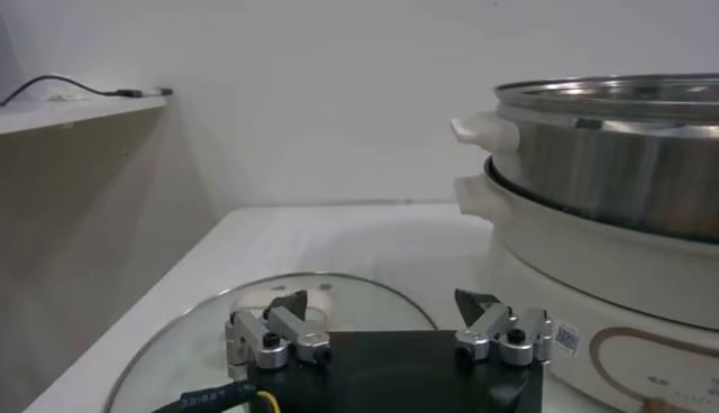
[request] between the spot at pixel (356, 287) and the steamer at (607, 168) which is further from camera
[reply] The farther one is the spot at pixel (356, 287).
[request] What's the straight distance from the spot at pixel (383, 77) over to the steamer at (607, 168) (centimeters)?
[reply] Close to 47.0 centimeters.
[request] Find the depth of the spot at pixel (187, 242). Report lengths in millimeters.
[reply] Somewhere near 784 millimeters.
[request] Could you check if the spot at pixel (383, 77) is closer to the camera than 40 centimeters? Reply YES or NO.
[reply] NO
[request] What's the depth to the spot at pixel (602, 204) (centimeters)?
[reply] It's 22.5 centimeters away.
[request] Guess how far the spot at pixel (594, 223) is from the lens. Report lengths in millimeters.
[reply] Looks like 227 millimeters.
